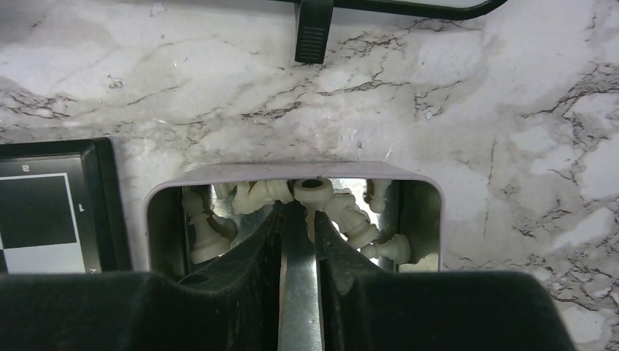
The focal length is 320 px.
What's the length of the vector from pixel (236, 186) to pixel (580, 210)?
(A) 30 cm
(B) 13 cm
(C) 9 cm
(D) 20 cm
D
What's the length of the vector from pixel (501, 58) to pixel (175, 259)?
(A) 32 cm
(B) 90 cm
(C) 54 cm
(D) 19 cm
D
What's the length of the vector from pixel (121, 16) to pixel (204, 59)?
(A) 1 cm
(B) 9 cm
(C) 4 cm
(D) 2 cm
C
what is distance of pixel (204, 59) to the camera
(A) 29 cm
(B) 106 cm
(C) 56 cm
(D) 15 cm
D
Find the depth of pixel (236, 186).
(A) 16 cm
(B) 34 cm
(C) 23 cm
A
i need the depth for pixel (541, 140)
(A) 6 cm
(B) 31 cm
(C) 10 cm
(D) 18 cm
D
